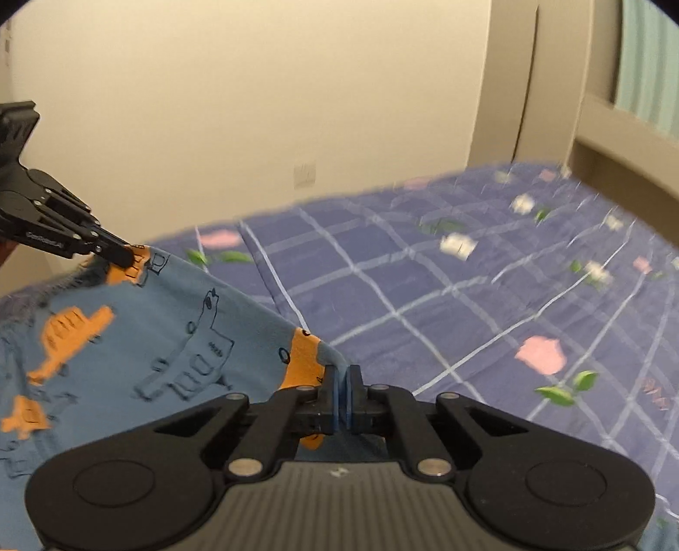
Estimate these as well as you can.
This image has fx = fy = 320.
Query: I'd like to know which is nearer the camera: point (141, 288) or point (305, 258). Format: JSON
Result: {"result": "point (141, 288)"}
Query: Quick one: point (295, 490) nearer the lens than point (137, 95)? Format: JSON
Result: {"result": true}
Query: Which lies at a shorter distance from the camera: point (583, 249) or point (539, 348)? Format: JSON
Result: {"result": "point (539, 348)"}
